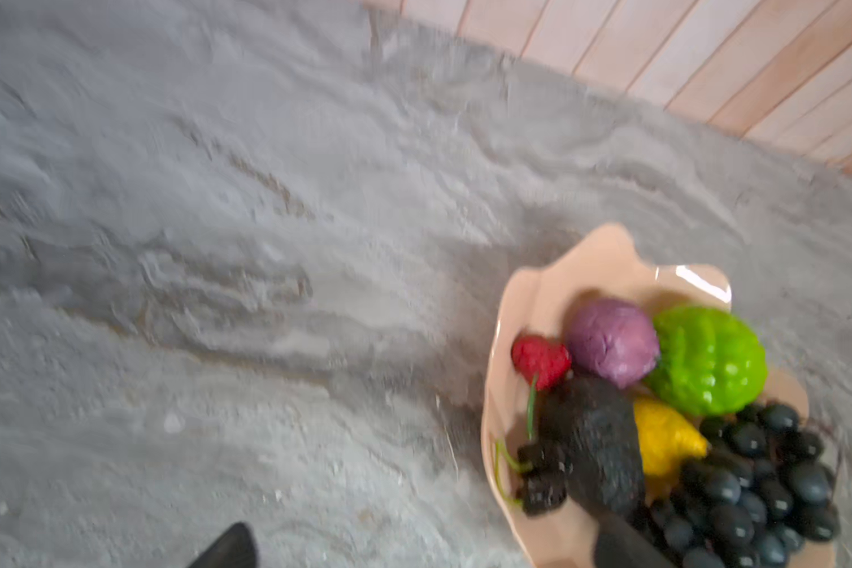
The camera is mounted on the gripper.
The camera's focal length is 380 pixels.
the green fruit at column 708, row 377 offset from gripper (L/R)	Right: 18.0 cm.
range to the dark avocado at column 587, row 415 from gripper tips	16.6 cm.
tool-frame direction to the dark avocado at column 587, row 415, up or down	Down.
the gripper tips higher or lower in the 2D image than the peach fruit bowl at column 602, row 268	Lower.
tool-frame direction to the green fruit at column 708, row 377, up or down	Down.
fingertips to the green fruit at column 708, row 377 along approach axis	13.5 cm.
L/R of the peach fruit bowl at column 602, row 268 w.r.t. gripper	Right.
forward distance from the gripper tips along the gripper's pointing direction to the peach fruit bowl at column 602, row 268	20.2 cm.
